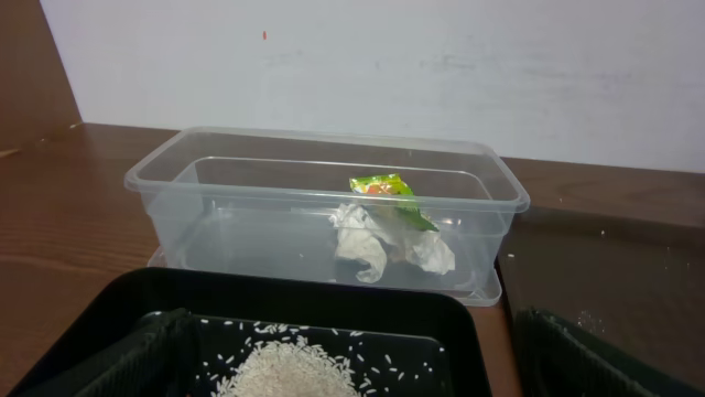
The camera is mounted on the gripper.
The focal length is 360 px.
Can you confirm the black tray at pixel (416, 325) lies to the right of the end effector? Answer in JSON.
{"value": true}
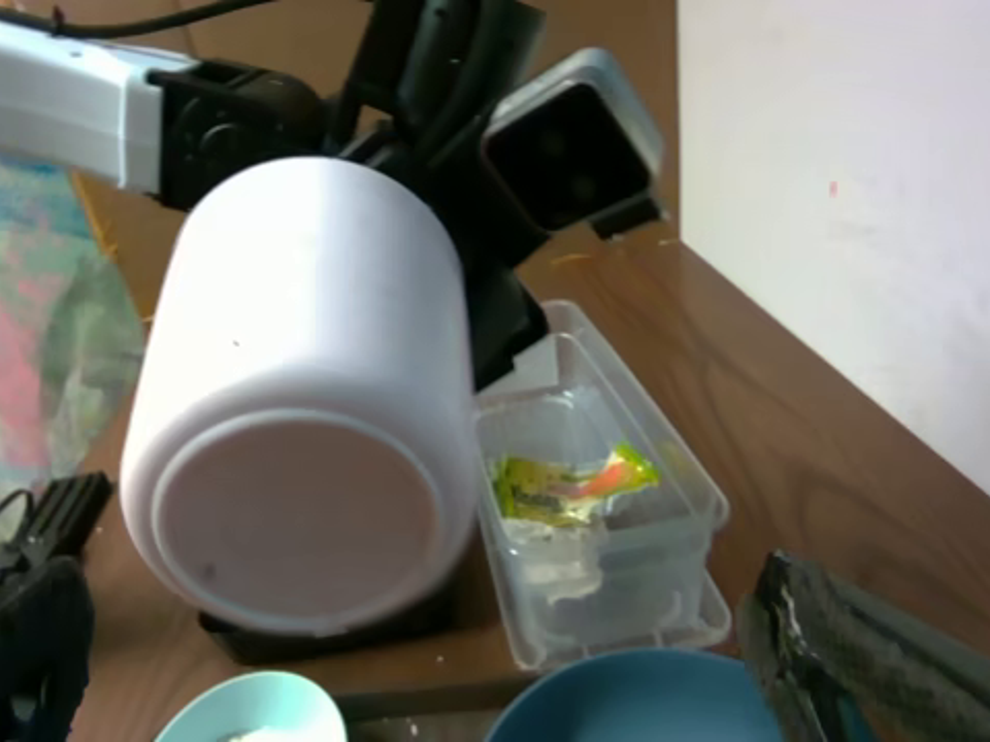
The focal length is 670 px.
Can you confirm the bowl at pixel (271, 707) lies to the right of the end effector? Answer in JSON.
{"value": false}
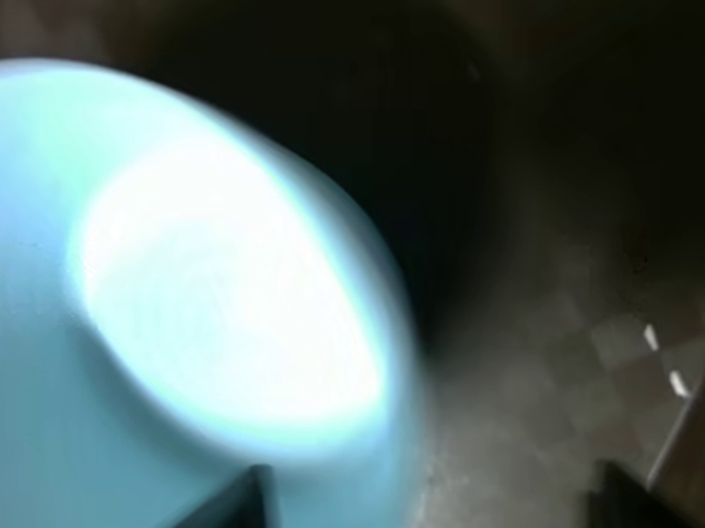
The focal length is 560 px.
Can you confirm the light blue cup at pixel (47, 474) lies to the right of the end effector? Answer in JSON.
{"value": false}
